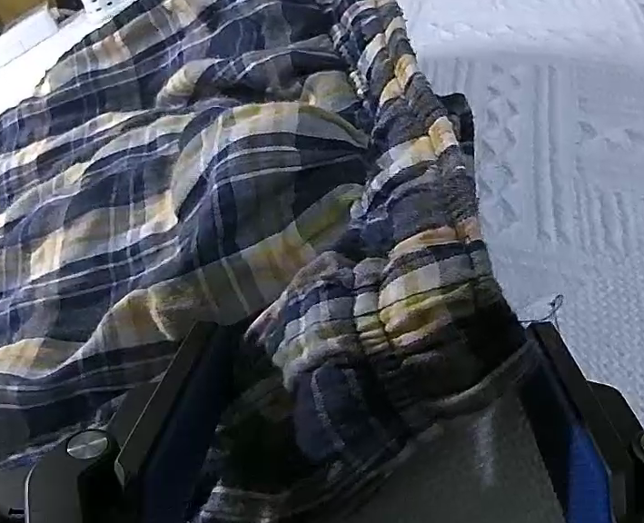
the spot at x=217, y=131 depth from viewpoint - 141 mm
the spot at x=491, y=496 depth from viewpoint - 109 mm
the spot at x=216, y=94 depth from viewpoint - 183 mm
the spot at x=332, y=31 depth from viewpoint - 176 mm
the spot at x=598, y=439 depth from viewpoint - 76 mm
